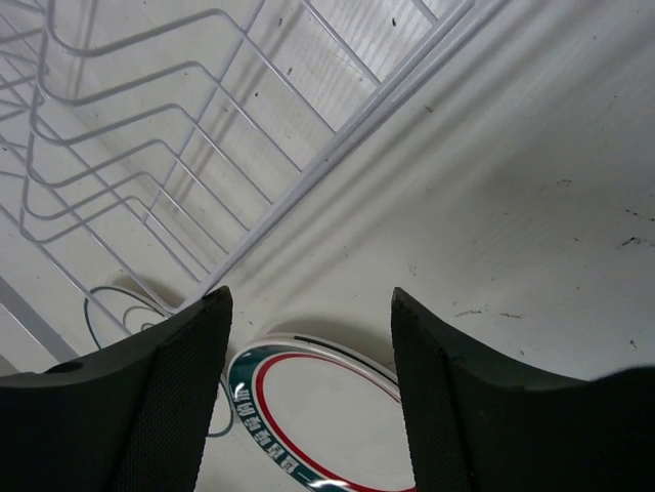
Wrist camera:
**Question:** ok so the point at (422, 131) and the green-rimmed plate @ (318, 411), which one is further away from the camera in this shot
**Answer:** For the point at (422, 131) versus the green-rimmed plate @ (318, 411), the deeper object is the green-rimmed plate @ (318, 411).

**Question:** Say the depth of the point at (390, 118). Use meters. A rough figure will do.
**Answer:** The range from the camera to the point at (390, 118) is 0.19 meters.

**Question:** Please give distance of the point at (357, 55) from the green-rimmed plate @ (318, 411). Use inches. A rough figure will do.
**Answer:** From the point at (357, 55) to the green-rimmed plate @ (318, 411) it is 11 inches.

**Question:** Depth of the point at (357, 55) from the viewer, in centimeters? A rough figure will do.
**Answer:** The estimated depth of the point at (357, 55) from the camera is 18 centimeters.

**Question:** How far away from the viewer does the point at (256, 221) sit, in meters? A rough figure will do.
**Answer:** Relative to the camera, the point at (256, 221) sits at a depth of 0.27 meters.

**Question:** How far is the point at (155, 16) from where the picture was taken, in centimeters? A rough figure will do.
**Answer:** The distance from the camera to the point at (155, 16) is 22 centimeters.

